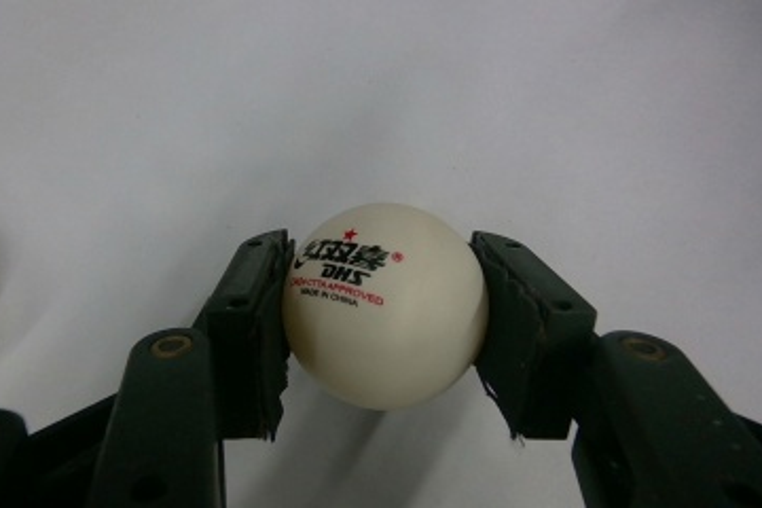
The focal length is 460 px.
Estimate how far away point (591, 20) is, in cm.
16.5
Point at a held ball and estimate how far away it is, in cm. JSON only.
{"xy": [386, 305], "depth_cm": 6.7}
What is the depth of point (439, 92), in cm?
15.8
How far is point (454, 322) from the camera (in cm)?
6.9
